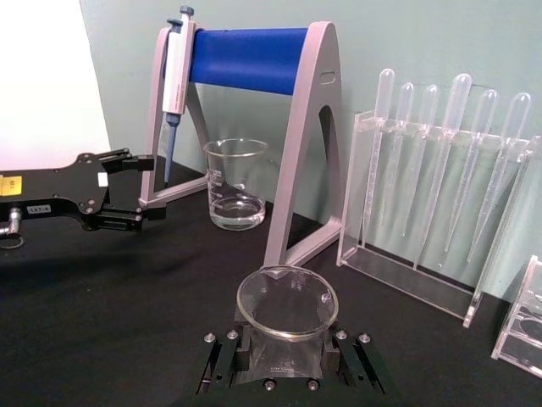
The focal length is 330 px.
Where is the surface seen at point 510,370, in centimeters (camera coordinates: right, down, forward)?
(20.8, 14.4, 28.5)

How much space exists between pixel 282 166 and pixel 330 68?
0.11 meters

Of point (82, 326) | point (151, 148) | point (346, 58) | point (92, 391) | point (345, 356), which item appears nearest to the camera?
point (345, 356)

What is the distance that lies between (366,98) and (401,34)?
0.08 meters

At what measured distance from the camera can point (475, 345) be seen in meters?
0.31

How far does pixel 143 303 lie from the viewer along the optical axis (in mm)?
350

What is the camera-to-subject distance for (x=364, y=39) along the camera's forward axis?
0.38 meters

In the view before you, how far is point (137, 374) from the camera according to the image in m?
0.28

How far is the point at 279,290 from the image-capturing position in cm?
16.6

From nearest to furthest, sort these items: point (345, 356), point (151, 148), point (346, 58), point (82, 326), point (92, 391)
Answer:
point (345, 356)
point (92, 391)
point (82, 326)
point (346, 58)
point (151, 148)

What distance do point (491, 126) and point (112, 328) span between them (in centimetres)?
40.7

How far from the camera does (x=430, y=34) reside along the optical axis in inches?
13.18

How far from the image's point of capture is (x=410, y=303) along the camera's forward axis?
1.173 ft

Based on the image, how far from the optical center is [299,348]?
13.9 cm

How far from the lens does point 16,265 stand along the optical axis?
0.41 m

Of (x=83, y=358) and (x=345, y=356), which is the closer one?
(x=345, y=356)

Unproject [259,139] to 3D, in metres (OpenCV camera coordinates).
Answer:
(-0.016, -0.108, 0.559)

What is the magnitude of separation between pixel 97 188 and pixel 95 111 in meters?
0.77

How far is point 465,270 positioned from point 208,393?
36.7 centimetres

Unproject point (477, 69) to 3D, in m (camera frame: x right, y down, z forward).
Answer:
(0.200, -0.129, 0.317)

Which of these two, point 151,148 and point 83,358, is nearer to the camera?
point 83,358

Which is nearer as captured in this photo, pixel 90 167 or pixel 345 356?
pixel 345 356

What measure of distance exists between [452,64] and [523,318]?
0.858 feet
